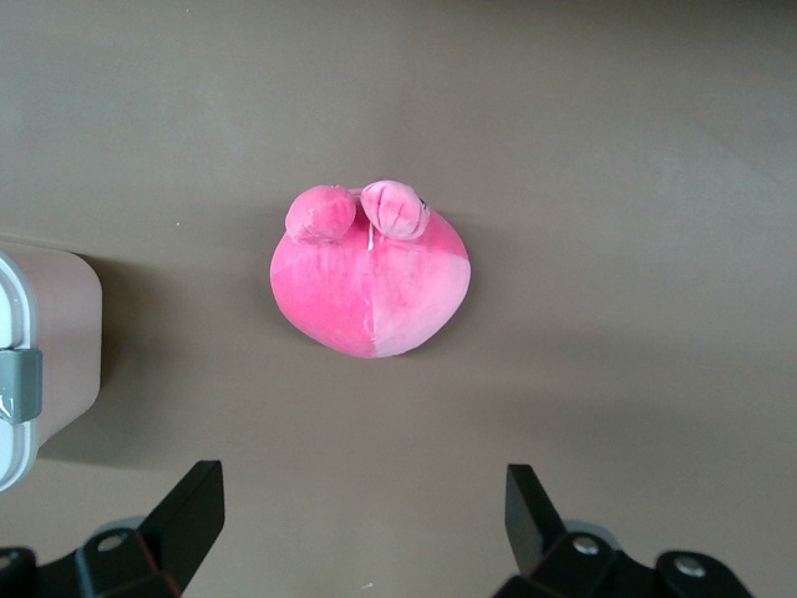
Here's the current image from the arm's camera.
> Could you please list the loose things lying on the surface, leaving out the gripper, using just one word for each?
Plush, container
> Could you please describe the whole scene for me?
A rounded pink plush toy rests on a plain greyish-beige surface, seen from above. Part of a pale container with a grey-blue clip shows at the left edge, and two black gripper fingers reach in from the bottom.
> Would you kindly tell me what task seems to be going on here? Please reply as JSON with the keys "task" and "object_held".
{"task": "possibly approaching a pink plush toy to pick it up", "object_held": false}
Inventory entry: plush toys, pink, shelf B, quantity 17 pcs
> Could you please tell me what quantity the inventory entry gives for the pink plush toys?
17 pcs
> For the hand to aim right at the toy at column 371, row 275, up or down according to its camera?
up
